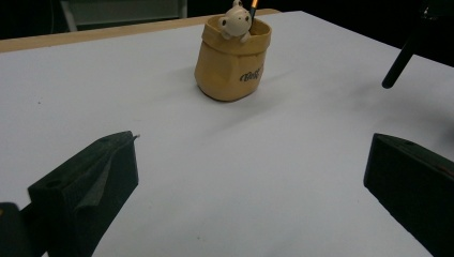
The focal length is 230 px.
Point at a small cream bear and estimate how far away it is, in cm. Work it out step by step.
Pixel: (236, 23)
Opposite edges: (218, 21), (251, 21)
Apparent span = 251 - 218 = 33 px
Physical span: about 3.0 cm
Distance = focal length * physical span / apparent span = 230 * 3.0 / 33 = 20.9 cm
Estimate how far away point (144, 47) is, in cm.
36.0
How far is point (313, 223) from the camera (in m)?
0.17
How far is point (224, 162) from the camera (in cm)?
21.0
